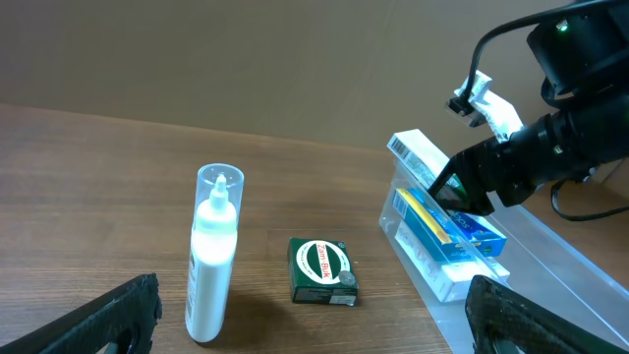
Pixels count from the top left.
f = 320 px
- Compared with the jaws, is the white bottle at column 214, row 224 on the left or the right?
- Left
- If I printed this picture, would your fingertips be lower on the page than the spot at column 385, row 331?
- No
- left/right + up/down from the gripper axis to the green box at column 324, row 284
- Right 0.9 centimetres, down 15.1 centimetres
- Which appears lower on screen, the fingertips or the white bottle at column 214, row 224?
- The fingertips
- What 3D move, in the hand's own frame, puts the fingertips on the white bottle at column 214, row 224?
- Left 6.4 centimetres, down 4.5 centimetres, forward 9.9 centimetres
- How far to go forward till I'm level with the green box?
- Roughly 15.5 centimetres
